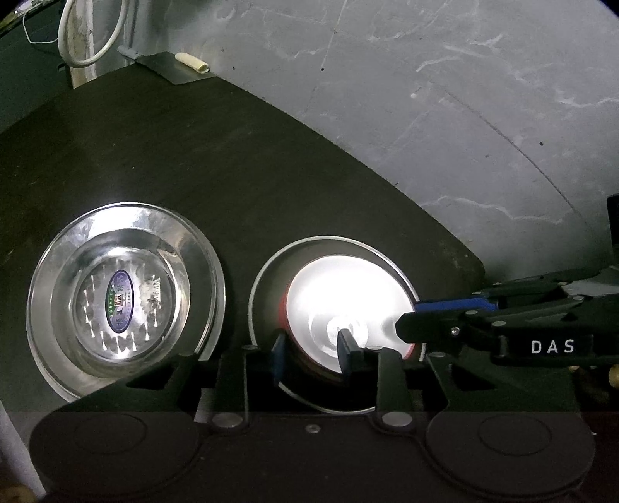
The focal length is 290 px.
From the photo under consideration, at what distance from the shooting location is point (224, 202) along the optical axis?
262 millimetres

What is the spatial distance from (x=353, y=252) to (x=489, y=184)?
0.206m

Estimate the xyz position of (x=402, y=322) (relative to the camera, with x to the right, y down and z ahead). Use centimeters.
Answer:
(5.1, 3.4, 15.8)

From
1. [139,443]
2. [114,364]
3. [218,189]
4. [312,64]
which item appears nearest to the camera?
[139,443]

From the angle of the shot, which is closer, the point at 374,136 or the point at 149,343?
the point at 149,343

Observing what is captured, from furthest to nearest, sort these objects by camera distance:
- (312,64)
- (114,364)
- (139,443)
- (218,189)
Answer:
(312,64), (218,189), (114,364), (139,443)

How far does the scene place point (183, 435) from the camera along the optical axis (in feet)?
0.159

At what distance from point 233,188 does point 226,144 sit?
75 millimetres

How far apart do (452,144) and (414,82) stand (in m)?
0.080

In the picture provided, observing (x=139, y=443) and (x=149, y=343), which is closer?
(x=139, y=443)

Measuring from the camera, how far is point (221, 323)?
0.178 meters

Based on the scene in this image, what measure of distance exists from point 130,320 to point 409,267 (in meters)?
0.262

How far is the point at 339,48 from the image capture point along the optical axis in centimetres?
27.0

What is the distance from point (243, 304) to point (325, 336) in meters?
0.086

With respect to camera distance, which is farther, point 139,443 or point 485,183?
point 485,183

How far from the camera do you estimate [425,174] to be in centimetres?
31.9

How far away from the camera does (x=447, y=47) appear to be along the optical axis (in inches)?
8.06

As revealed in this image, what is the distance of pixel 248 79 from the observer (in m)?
0.368

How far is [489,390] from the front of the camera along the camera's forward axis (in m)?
0.062

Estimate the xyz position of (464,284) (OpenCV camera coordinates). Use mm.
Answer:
(174, 25, 302)

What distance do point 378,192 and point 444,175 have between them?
8.5 cm

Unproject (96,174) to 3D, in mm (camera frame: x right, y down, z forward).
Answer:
(-235, -96, 234)

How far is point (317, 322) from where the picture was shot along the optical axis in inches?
6.36
